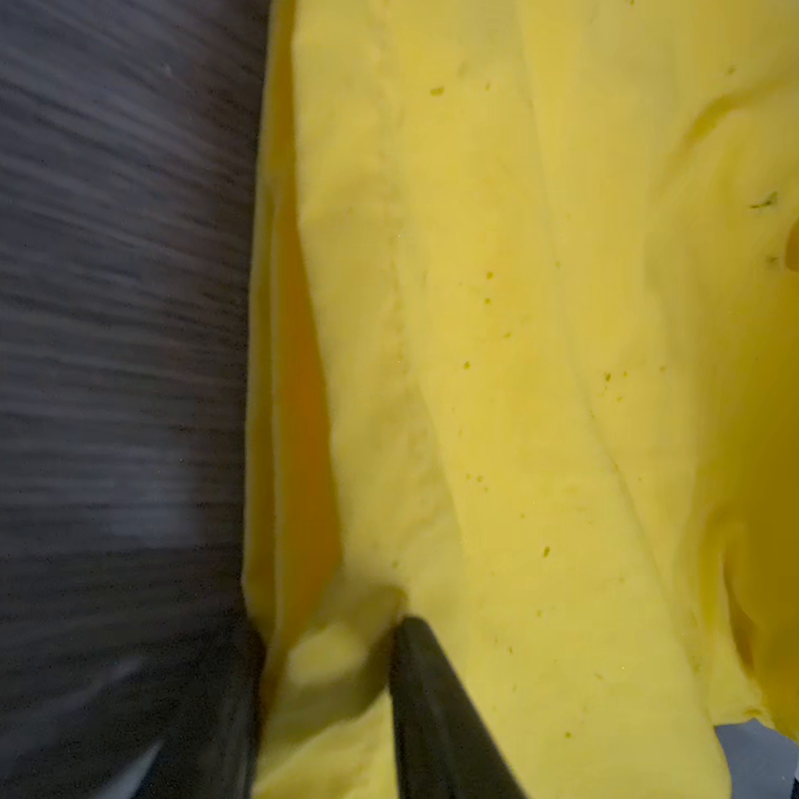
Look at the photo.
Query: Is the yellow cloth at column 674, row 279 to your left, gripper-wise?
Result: nope
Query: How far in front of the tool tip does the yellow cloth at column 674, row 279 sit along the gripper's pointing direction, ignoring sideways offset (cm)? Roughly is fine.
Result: 10
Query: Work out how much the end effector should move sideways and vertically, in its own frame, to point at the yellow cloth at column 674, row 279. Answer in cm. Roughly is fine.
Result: 11 to the right / 3 up
